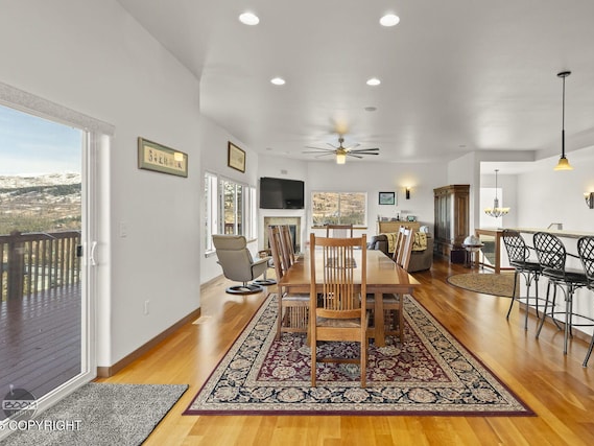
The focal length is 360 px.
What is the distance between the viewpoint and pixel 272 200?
9.53 meters

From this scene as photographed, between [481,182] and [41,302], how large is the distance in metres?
12.1

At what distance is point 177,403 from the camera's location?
231 cm

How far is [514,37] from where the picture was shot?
3045 mm

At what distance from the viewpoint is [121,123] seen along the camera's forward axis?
2843 mm

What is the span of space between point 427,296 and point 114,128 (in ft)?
14.9

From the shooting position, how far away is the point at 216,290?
5674 mm

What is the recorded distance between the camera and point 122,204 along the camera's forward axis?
2846 millimetres

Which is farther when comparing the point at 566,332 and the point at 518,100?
the point at 518,100

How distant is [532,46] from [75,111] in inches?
148

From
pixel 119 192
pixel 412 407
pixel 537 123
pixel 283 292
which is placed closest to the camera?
pixel 412 407

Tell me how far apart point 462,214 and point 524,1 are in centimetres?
672

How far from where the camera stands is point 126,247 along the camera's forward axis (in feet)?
9.49

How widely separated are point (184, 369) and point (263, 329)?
3.60ft

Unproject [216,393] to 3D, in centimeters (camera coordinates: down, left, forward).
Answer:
(115, 54, 243)

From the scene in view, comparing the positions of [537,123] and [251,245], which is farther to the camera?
[251,245]

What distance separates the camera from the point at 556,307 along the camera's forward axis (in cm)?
394

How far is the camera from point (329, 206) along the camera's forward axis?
10.6m

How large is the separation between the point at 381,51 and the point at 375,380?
289cm

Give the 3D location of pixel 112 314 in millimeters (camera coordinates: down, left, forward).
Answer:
(694, 1394, 2714)

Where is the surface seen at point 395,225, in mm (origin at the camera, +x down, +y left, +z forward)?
(60, -2800, 10182)

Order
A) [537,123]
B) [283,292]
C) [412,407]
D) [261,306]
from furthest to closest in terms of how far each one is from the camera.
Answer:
[537,123] → [261,306] → [283,292] → [412,407]

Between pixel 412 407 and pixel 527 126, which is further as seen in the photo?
pixel 527 126
